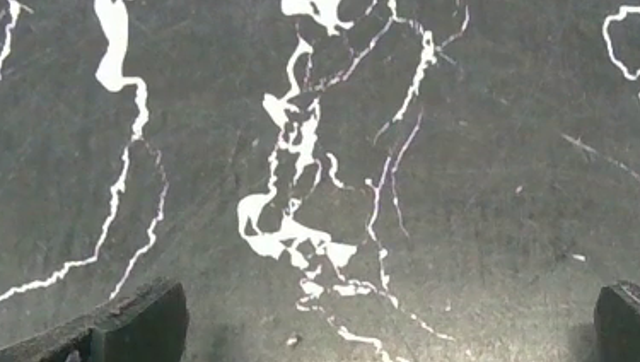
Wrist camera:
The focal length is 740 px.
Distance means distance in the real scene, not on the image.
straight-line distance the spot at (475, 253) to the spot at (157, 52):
103 millimetres
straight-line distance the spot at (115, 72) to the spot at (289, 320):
85 millimetres
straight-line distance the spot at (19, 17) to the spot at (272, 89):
78 millimetres
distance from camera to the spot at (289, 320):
174 millimetres
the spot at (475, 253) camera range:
173 millimetres
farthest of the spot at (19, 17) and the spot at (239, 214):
the spot at (19, 17)
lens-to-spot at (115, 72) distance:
210 millimetres
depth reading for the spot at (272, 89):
200 millimetres
